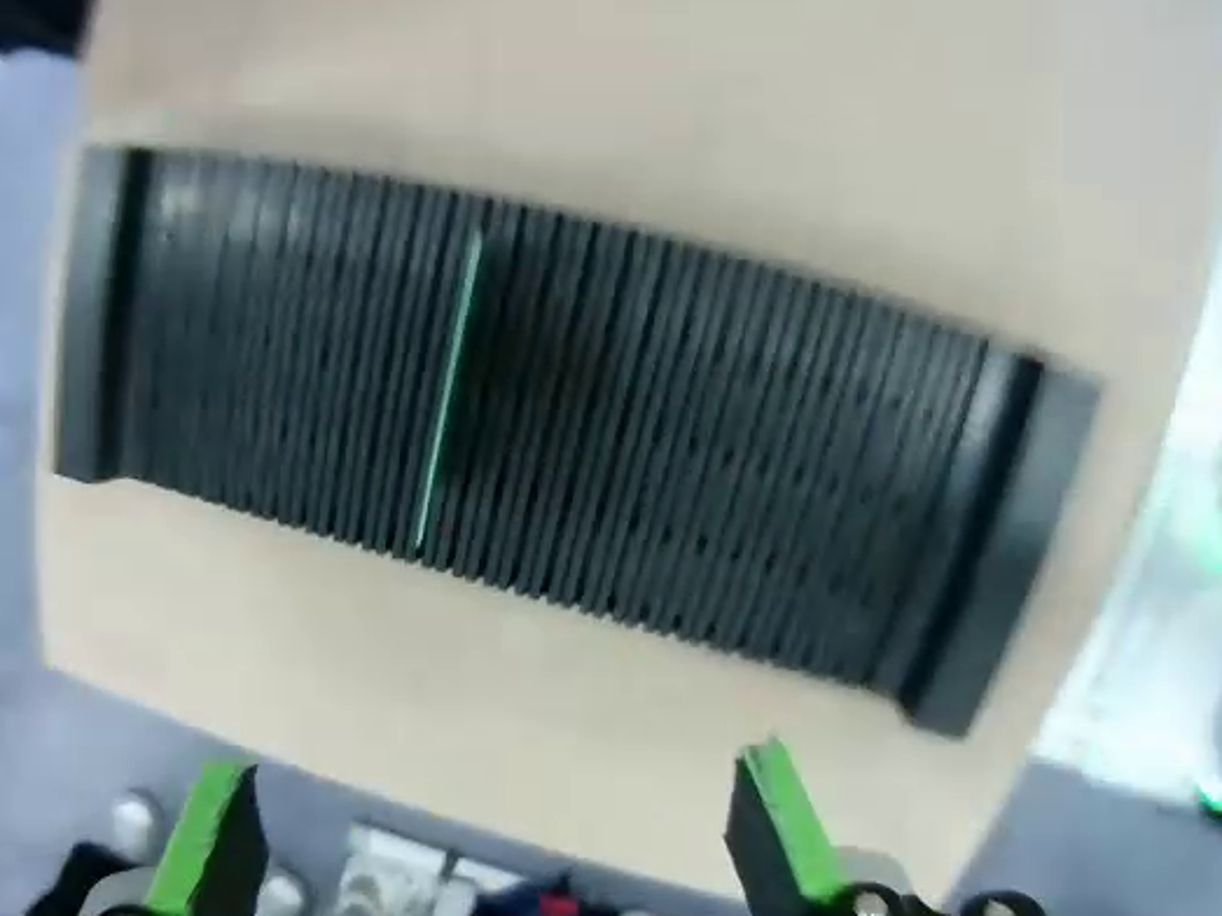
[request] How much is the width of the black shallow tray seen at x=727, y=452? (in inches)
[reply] Around 6.8 in
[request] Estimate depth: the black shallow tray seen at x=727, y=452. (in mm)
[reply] Around 358 mm
